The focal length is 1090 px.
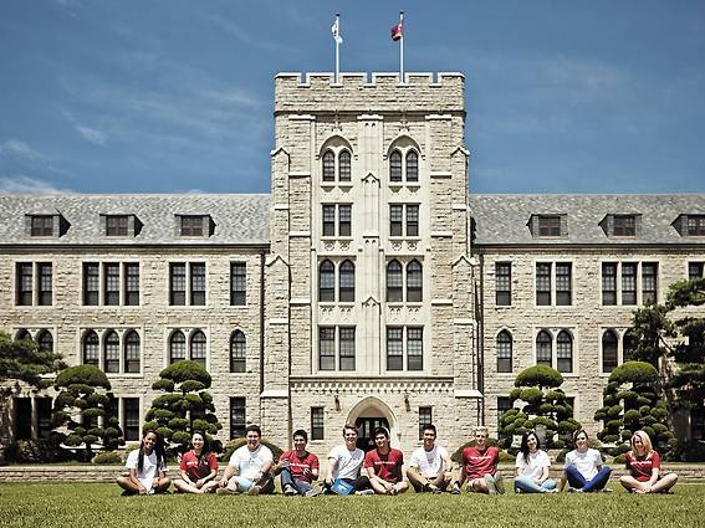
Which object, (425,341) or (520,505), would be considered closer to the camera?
(520,505)

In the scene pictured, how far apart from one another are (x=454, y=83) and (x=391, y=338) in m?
11.9

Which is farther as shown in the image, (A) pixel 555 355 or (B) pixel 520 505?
(A) pixel 555 355

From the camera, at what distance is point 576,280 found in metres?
51.8

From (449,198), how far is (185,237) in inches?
515

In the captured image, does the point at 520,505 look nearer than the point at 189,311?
Yes

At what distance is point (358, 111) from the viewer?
1939 inches

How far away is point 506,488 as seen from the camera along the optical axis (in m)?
27.8

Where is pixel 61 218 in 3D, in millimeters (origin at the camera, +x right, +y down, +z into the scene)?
(-14172, -2242, 53211)

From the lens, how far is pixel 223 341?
51452mm

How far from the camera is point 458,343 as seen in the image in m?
47.8

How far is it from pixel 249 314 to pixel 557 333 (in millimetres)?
14673

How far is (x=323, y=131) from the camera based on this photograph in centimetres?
4922

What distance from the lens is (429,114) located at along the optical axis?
49105 mm

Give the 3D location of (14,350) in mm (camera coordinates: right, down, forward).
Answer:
(-14296, 3680, 46212)

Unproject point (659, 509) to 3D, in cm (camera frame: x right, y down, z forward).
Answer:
(498, 399, 1754)

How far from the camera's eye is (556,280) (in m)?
52.0

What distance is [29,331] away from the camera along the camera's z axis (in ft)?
170

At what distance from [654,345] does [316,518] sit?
36552 millimetres

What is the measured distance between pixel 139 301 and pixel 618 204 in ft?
79.6

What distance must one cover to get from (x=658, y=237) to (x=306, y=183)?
686 inches
